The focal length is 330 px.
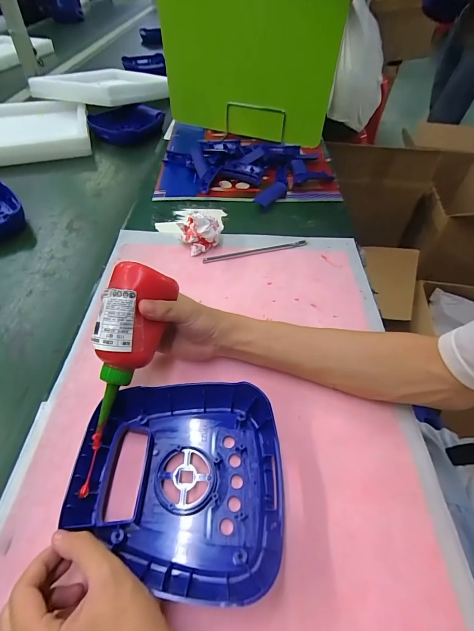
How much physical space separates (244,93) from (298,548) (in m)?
1.076

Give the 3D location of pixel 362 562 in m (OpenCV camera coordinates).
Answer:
(0.103, 0.204, 0.293)

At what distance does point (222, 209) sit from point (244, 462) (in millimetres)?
457

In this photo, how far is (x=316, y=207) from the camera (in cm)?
64.6

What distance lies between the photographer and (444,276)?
1198 millimetres

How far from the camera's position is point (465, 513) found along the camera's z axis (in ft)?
1.307

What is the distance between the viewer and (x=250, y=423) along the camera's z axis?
13.93 inches

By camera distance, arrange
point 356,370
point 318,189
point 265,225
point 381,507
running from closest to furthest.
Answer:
point 381,507
point 356,370
point 265,225
point 318,189

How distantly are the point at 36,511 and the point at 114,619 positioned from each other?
5.25 inches

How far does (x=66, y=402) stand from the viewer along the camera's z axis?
14.09 inches

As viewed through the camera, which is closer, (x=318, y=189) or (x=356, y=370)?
(x=356, y=370)

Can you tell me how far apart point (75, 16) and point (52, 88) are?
5.584 ft

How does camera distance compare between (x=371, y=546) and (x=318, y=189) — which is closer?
(x=371, y=546)

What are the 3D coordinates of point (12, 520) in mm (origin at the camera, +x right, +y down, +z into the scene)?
(-199, 180, 289)

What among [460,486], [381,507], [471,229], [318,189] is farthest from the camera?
[471,229]

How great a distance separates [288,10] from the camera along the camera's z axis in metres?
0.740

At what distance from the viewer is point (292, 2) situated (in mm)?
716

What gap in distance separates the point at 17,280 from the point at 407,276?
113.5 centimetres

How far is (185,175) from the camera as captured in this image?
2.325 feet

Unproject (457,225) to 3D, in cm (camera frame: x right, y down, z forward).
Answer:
(71.5, -29.7, 111.1)

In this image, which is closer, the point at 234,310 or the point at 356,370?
the point at 356,370

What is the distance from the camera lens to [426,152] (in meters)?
1.171

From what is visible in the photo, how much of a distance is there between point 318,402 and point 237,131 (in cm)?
82.8
